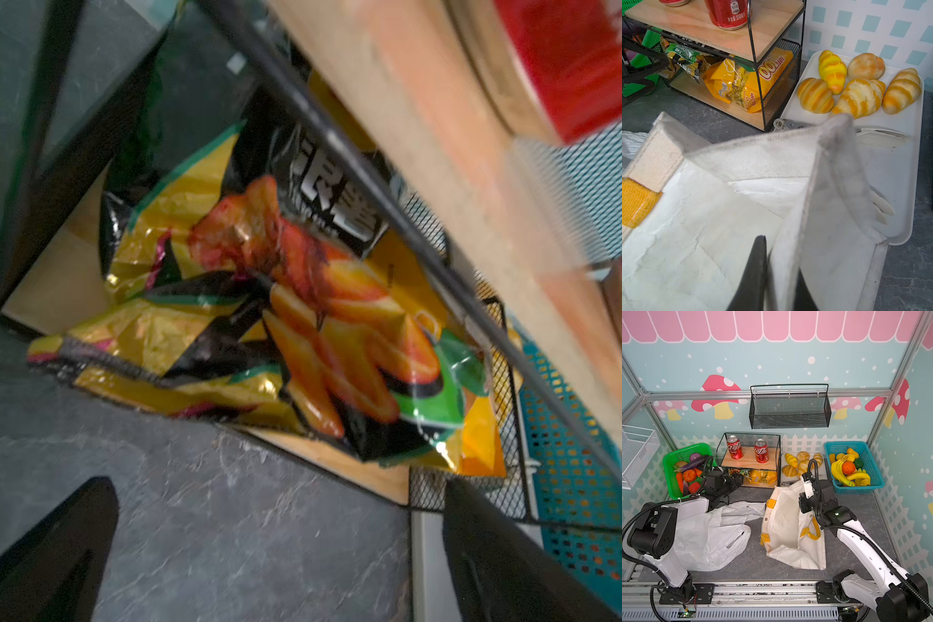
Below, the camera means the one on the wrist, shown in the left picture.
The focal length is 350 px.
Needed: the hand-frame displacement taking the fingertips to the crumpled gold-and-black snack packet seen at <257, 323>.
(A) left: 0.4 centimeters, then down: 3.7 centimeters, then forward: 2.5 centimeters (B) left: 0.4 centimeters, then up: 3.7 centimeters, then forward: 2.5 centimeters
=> (B) left: 0.4 centimeters, then up: 3.7 centimeters, then forward: 2.5 centimeters
